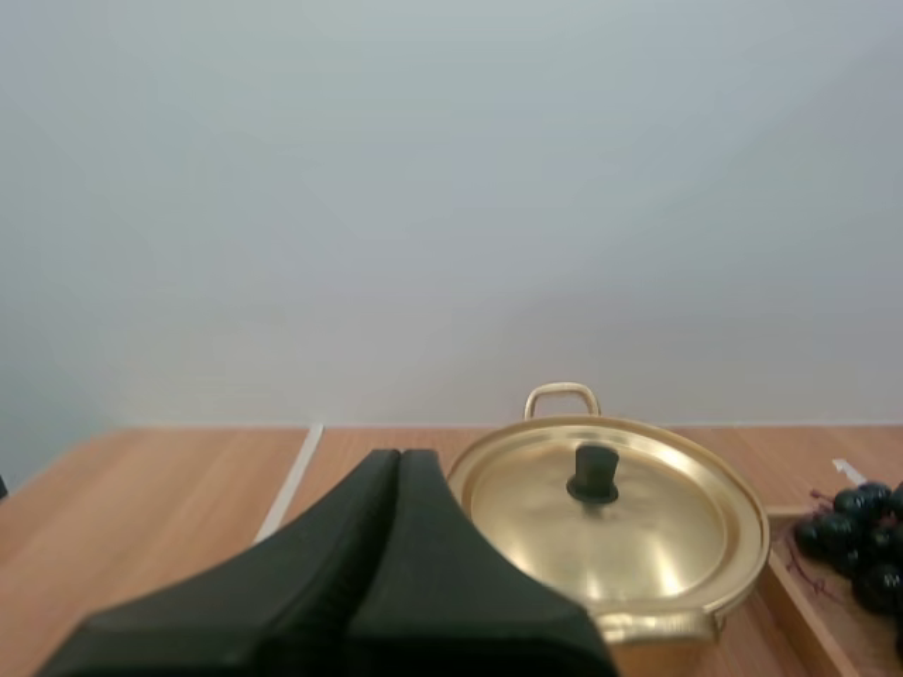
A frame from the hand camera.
(1) For a two-finger grasp, how wide is the black knob at (593, 473)?
a. 21 millimeters b. 41 millimeters
Solution: a.
(2) For this image, determine the depth of the black knob at (593, 473).
a. 158 millimeters b. 284 millimeters c. 88 millimeters d. 49 millimeters
Solution: b.
(3) How long is the black knob at (593, 473) physically?
a. 62 millimeters b. 31 millimeters c. 15 millimeters d. 7 millimeters
Solution: b.
